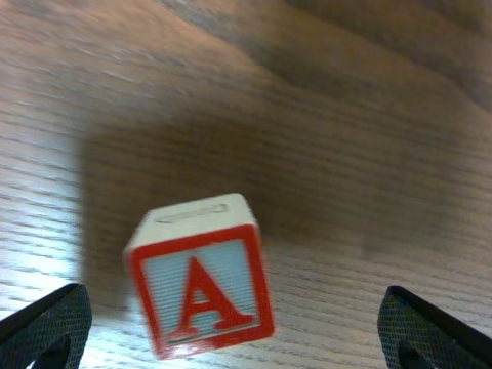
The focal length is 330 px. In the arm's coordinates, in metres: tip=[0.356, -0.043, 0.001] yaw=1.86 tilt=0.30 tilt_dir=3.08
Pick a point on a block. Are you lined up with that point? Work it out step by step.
Block: pixel (194, 247)
Where the gripper would land: (228, 302)
Gap right in the image ≈ -0.010 m
Gap up in the image ≈ 0.024 m
Image right, in the arm's axes = (cos(yaw), sin(yaw)) = (cos(1.86), sin(1.86)) = (-0.285, 0.958)
Image up, in the arm's axes = (-sin(yaw), cos(yaw)) = (-0.958, -0.285)
Move = gap right × image right + gap up × image up = -0.010 × (-0.285, 0.958) + 0.024 × (-0.958, -0.285) = (-0.020, -0.016) m
Goal = tip + move = (0.356, -0.043) + (-0.020, -0.016) = (0.336, -0.059) m
Distance to move = √((-0.020)² + (-0.016)²) = 0.026 m
Lined up (within 0.02 m)? 0.026 ≥ 0.02, so no
